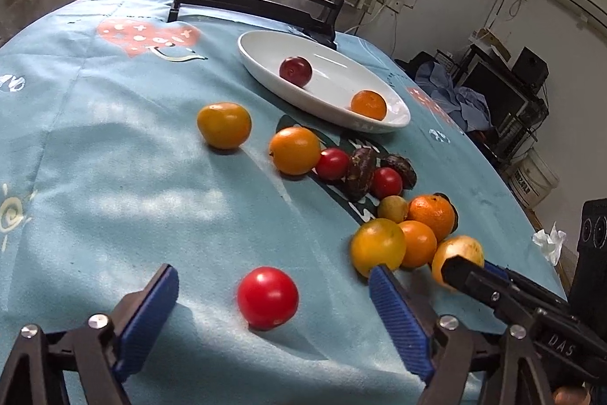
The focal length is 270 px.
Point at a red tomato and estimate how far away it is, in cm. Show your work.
Location: (268, 297)
Opposite edges: (239, 311), (295, 283)
Apparent size = √((295 − 239)² + (311 − 283)²) = 63 px
Physical size ≈ 2.9 cm
Depth = focal length × physical size ÷ apparent size = 270 × 2.9 ÷ 63 = 12.4 cm
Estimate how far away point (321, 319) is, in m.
0.142
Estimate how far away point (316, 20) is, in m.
0.534
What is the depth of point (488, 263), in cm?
14.7
